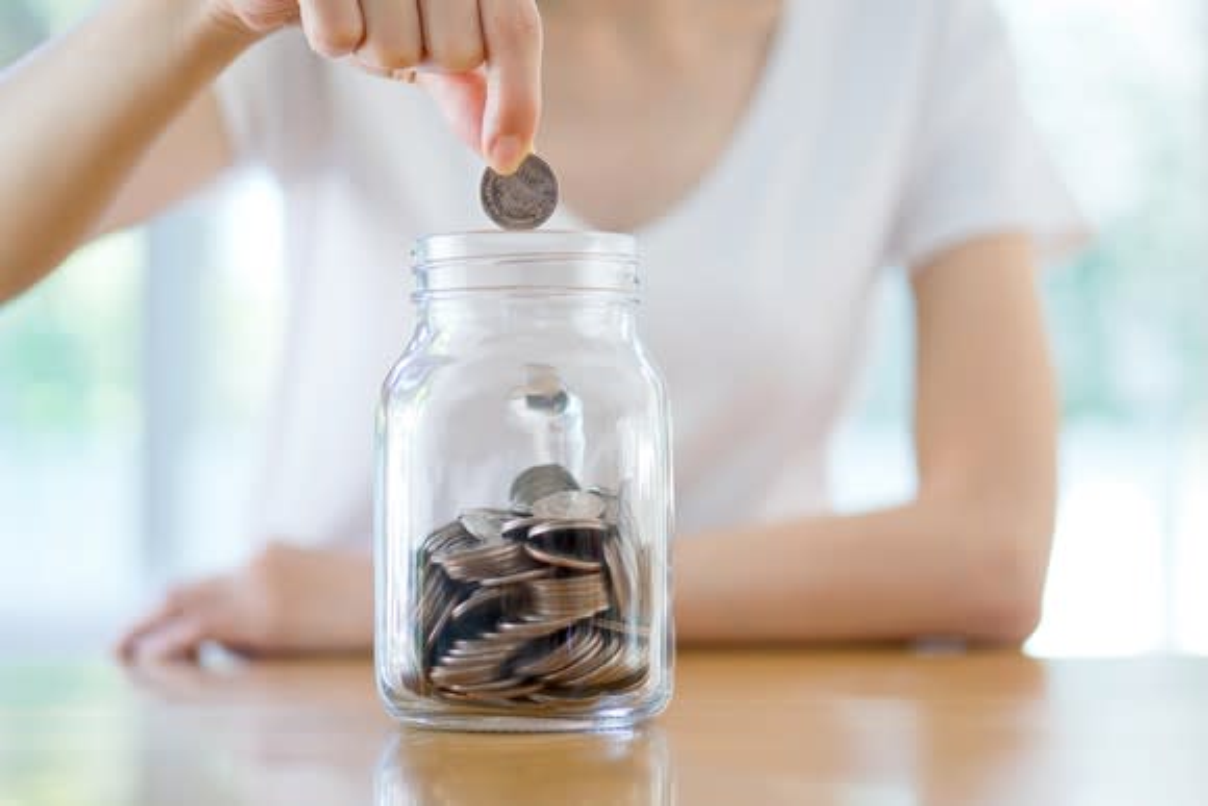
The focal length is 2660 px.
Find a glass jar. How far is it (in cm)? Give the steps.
Location: (525, 494)
Edge pixels: (525, 236), (525, 727)
Span in the image = 727 - 236 = 491 px
True span ≈ 14.9 cm
Distance = focal length · true span / span in the image = 2660 · 14.9 / 491 = 80.7 cm
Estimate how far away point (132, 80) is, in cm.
95.4
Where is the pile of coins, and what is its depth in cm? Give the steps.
Location: (534, 598)
Edge pixels: (419, 688), (632, 523)
Span in the image = √((632 - 419)² + (688 - 523)²) = 269 px
True span ≈ 7.9 cm
Distance = focal length · true span / span in the image = 2660 · 7.9 / 269 = 78.1 cm
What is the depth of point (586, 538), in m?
0.78
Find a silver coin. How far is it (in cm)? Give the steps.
Location: (521, 194)
Edge pixels: (484, 207), (557, 184)
Span in the image = √((557 - 484)² + (207 - 184)²) = 77 px
True span ≈ 2.5 cm
Distance = focal length · true span / span in the image = 2660 · 2.5 / 77 = 86.4 cm
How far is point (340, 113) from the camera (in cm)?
128.9
